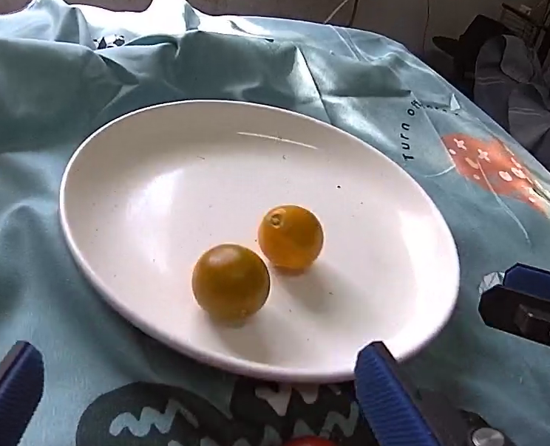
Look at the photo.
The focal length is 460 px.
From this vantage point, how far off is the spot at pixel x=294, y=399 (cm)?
Maybe 20.6cm.
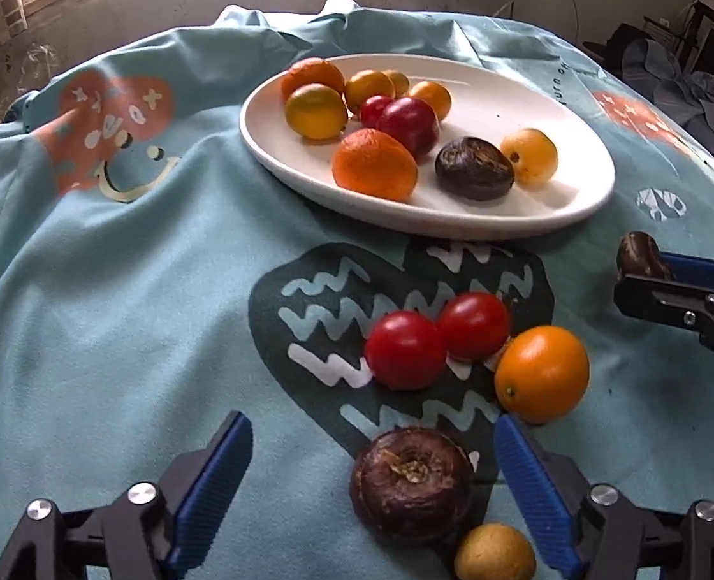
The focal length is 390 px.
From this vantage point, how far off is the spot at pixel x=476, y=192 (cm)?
Maybe 20.5cm.
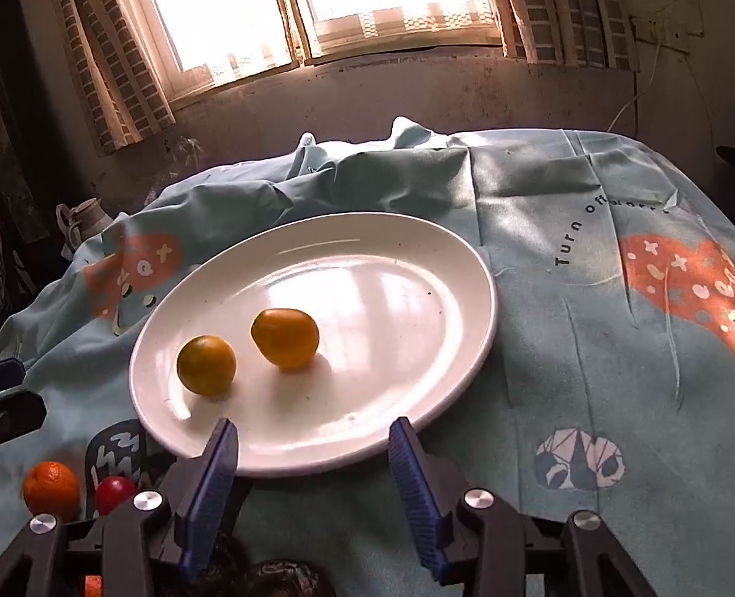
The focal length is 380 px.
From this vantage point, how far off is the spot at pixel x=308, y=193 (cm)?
Maybe 38.5cm.
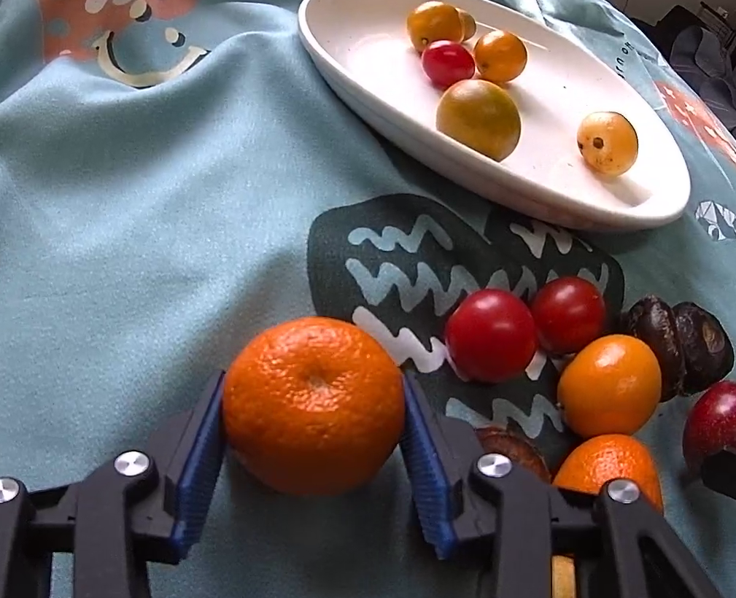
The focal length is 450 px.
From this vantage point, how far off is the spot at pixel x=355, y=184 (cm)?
Maybe 17.9cm.
